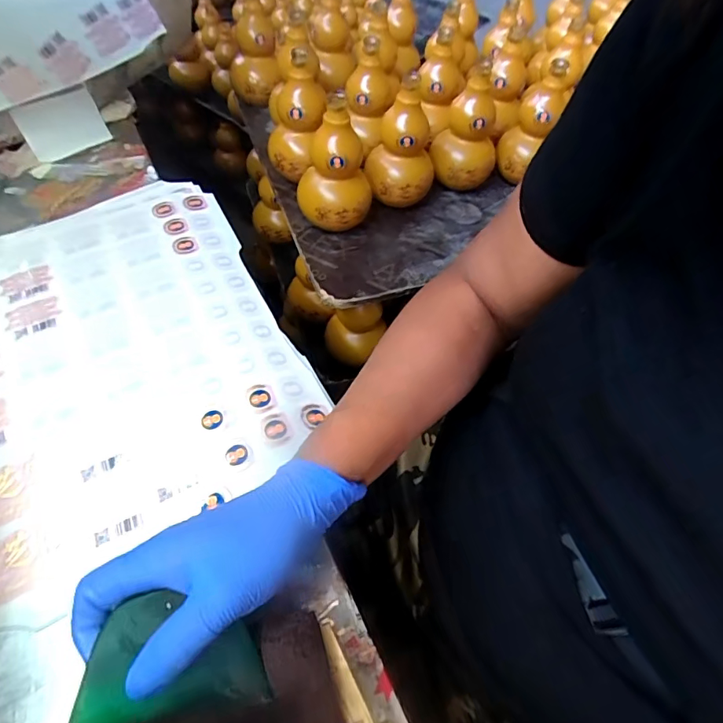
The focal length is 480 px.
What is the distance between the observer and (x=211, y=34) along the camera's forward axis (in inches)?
52.98

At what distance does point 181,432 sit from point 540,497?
26.6 centimetres

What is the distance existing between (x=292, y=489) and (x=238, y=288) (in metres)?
0.263

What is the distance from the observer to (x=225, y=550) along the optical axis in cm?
23.6

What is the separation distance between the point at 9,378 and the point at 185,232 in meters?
0.216

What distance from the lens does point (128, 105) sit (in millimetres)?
642

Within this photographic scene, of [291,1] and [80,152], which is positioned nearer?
[80,152]

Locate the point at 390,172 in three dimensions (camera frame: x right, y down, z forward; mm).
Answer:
(41, -268, 678)

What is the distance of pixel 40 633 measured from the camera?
0.301 m

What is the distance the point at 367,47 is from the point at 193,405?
23.13 inches

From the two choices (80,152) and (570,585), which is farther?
(80,152)

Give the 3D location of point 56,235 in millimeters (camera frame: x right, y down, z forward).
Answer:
(-324, -134, 506)

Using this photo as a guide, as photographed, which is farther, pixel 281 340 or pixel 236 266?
pixel 236 266

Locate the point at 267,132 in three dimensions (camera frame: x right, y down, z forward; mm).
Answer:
(-171, -418, 871)

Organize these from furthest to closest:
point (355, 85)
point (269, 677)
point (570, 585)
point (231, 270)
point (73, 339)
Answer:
point (355, 85) → point (231, 270) → point (73, 339) → point (570, 585) → point (269, 677)

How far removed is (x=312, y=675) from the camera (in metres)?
0.240

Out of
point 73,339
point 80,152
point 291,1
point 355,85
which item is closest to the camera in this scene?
point 73,339

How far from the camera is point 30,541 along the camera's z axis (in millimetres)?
329

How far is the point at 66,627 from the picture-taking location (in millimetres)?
303

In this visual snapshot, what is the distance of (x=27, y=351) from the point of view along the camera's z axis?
1.342 ft

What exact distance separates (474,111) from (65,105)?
1.740 feet

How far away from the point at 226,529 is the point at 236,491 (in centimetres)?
10.5

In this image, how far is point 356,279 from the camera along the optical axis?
0.635 m
